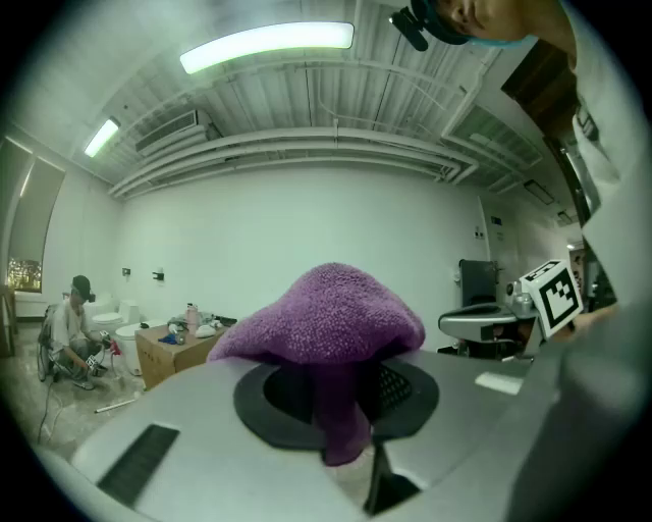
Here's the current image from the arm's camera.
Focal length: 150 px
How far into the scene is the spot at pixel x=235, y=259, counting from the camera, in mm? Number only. 1513
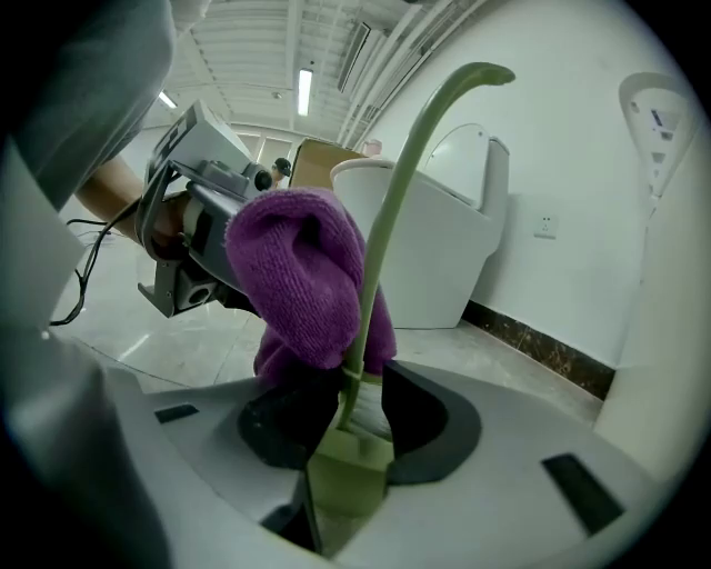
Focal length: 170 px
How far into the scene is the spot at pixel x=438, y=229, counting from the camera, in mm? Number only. 401
